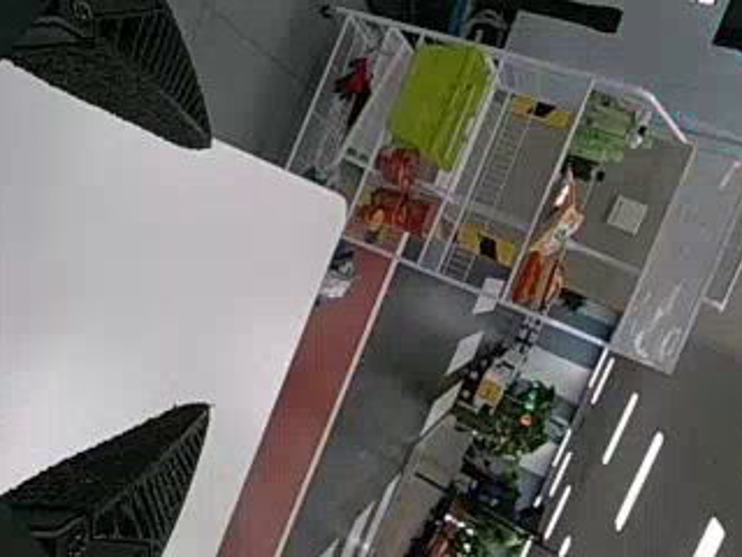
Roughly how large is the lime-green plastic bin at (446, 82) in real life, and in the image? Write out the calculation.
Physical span ~ 32.9 cm
Edges: (419, 149), (460, 48)
Span in pixels = sqrt((460 - 419)**2 + (149 - 48)**2) = 109 px
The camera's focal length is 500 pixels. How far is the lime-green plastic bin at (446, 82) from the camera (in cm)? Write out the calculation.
Depth = focal length * physical span / span in pixels = 500 * 32.9 / 109 = 150.9 cm
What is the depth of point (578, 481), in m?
9.39
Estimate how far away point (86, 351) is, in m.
0.35
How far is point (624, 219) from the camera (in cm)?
203.3
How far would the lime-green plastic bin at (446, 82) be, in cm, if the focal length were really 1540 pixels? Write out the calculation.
Depth = focal length * physical span / span in pixels = 1540 * 32.9 / 109 = 464.8 cm
